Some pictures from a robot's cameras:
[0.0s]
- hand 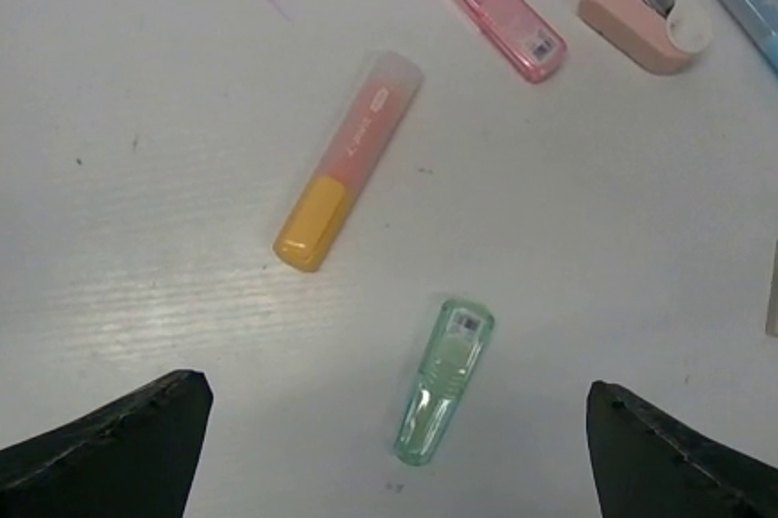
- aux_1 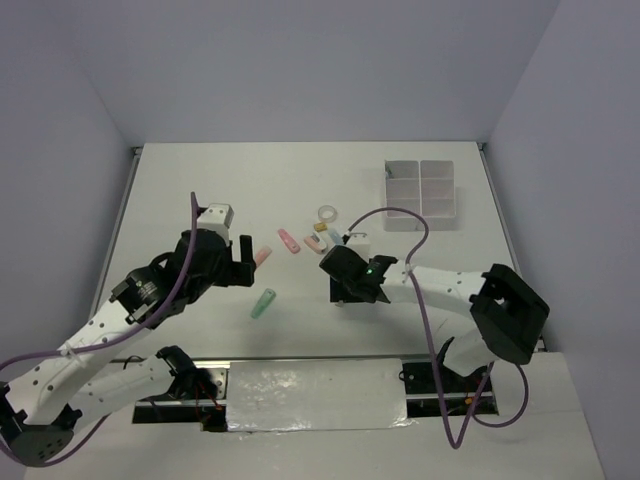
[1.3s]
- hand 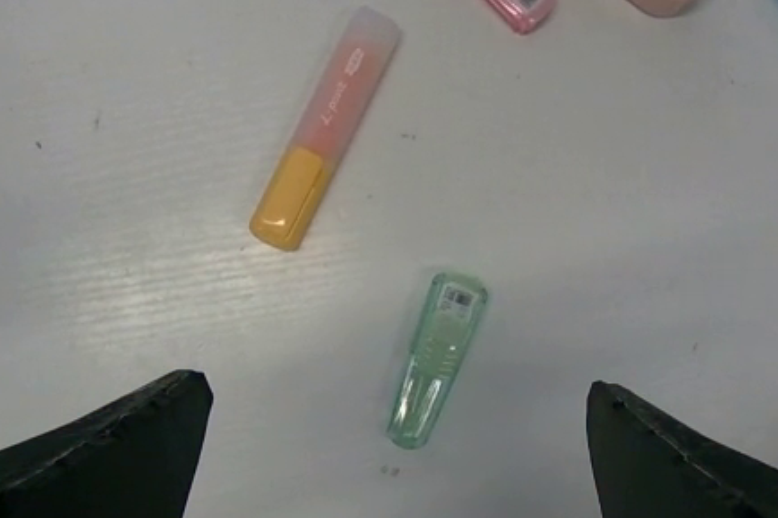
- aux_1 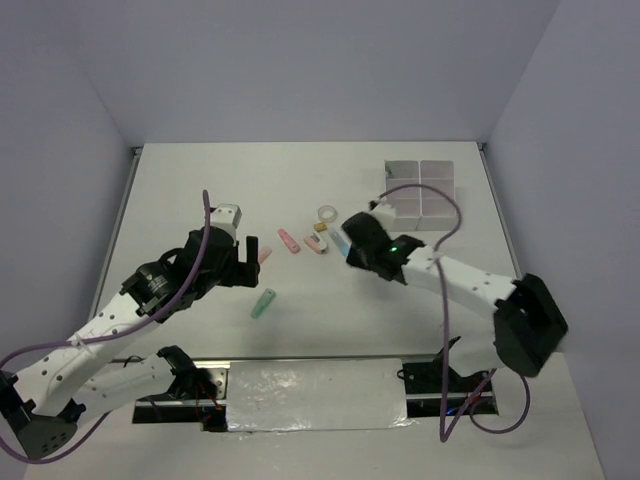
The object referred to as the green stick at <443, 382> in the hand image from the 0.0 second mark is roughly 86 mm long.
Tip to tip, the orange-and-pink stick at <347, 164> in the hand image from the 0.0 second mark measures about 120 mm.
